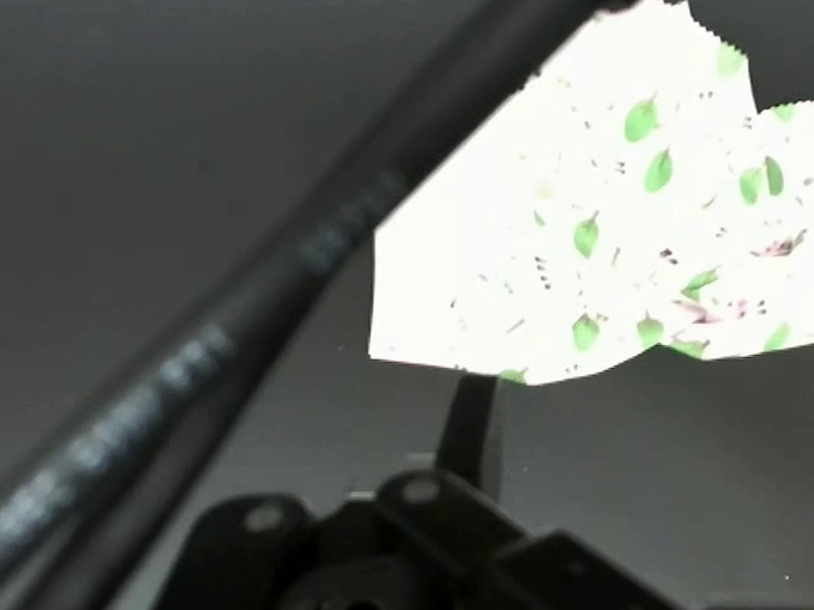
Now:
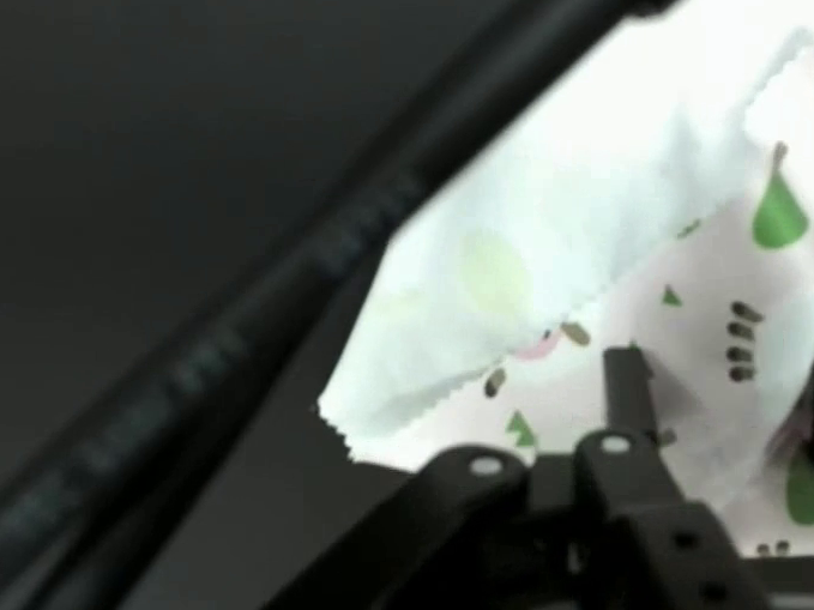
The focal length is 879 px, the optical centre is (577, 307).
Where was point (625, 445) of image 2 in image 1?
on the gripper
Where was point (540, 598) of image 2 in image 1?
on the gripper
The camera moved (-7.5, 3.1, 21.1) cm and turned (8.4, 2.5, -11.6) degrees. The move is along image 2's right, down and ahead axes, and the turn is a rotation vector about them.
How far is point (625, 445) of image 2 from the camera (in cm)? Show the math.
Match in image 1: it moves with the camera, so can't triangulate
Depth ~ 12.7 cm
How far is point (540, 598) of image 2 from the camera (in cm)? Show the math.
Match in image 1: it moves with the camera, so can't triangulate
Depth ~ 12.1 cm
